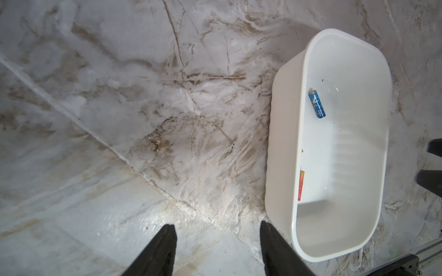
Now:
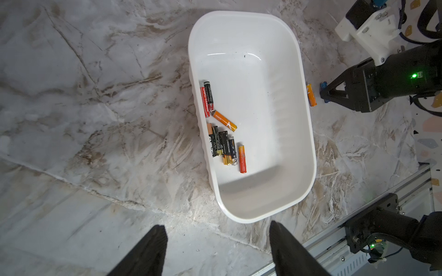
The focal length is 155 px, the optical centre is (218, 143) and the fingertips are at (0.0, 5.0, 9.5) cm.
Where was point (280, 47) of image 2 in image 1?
[373, 88]
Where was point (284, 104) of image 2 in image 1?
[351, 141]
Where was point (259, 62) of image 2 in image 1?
[334, 91]
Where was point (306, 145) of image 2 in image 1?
[373, 193]
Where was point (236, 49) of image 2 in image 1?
[319, 71]
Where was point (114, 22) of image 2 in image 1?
[216, 9]
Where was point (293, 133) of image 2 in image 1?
[356, 173]
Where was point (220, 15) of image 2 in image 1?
[337, 35]
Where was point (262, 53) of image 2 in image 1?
[340, 83]
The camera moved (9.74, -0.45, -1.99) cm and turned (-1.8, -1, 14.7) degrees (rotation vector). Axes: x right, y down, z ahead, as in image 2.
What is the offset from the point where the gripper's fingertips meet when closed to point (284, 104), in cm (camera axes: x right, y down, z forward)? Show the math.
Same point in image 1: (351, 141)
Lens distortion: small
Corrected for the turn = (351, 141) rotated by (1.8, 1, -14.7) degrees = (351, 101)
Shift in x = 351 - 284 = 67 px
Pixels from centre = 351 - 218 = 133 px
Depth = (focal length · move right - pixels from centre · move ahead) / shift = (155 · 9.74 - 133 · (-1.99)) / 67 = (1509.7 - (-264.67)) / 67 = 1774.37 / 67 = 26.5 cm
Right of the camera ≈ 11.3 cm
Down from the camera ≈ -6.2 cm
From the fingertips = (right, down, depth) - fingertips = (11.3, -6.2, 26.5) - (0.0, 5.0, 9.5) = (11.3, -11.2, 17.0) cm
Between the fingers? no
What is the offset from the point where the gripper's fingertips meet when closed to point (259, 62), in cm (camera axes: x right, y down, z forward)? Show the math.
Same point in image 1: (334, 91)
Lens distortion: small
Corrected for the turn = (334, 91) rotated by (1.8, 1, -14.7) degrees = (322, 56)
Shift in x = 322 - 259 = 63 px
Pixels from centre = 322 - 218 = 104 px
Depth = (focal length · move right - pixels from centre · move ahead) / shift = (155 · 9.74 - 104 · (-1.99)) / 63 = (1509.7 - (-206.96)) / 63 = 1716.66 / 63 = 27.2 cm
Right of the camera ≈ 7.2 cm
Down from the camera ≈ -13.5 cm
From the fingertips = (right, down, depth) - fingertips = (7.2, -13.5, 27.2) - (0.0, 5.0, 9.5) = (7.2, -18.5, 17.7) cm
Between the fingers? no
